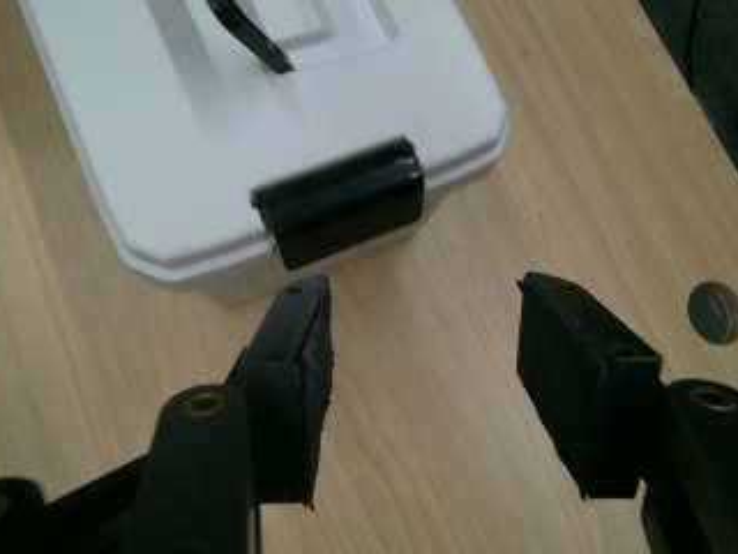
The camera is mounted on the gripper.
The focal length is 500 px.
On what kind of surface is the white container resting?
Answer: A light wood-grain tabletop
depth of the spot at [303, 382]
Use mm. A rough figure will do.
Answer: 75
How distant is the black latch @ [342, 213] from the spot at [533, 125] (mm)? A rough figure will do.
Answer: 248
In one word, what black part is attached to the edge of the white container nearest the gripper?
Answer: Latch
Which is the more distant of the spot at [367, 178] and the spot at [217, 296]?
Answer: spot at [217, 296]
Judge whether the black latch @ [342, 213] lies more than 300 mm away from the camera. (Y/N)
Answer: N
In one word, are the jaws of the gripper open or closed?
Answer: Open
